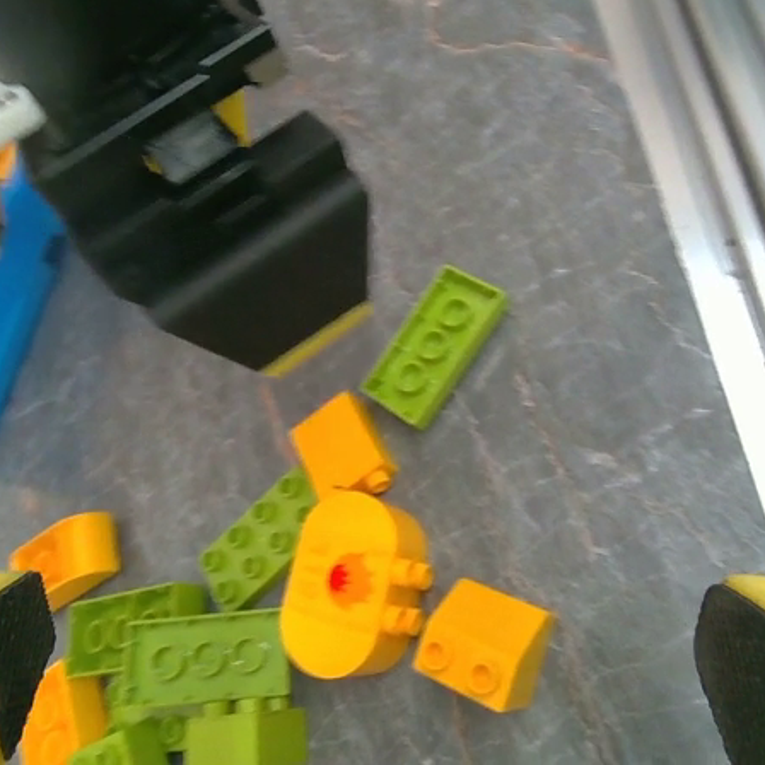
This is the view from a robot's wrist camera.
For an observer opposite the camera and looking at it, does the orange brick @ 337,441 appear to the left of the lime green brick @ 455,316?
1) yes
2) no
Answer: 2)
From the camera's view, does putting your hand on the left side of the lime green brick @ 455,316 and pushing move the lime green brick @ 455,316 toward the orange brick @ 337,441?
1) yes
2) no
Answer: 2)
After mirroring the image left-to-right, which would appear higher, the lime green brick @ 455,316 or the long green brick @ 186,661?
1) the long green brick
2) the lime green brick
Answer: 2)
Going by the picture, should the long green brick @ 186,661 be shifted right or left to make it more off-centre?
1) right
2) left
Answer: 2)
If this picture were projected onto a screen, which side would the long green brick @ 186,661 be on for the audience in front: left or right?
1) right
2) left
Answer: 2)
